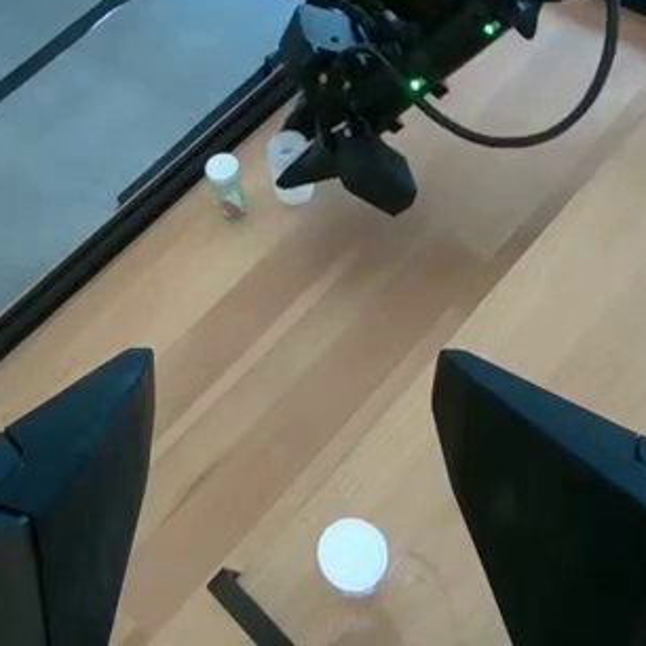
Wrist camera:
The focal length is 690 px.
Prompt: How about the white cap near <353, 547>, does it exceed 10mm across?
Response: yes

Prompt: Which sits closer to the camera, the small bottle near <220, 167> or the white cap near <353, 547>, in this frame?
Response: white cap

